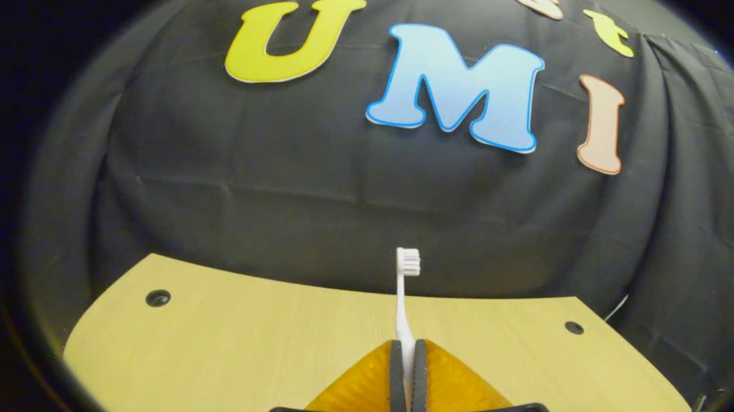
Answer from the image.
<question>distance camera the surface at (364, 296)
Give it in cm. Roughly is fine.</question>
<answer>about 53cm</answer>
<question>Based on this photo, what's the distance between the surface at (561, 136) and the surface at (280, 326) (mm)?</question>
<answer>about 844mm</answer>
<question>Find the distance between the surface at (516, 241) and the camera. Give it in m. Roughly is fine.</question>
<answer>about 0.60m</answer>
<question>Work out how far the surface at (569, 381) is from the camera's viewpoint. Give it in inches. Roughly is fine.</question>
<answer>about 10in</answer>
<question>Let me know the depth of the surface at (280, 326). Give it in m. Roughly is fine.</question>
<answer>about 0.39m</answer>
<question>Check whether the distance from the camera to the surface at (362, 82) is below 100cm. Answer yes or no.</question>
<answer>yes</answer>
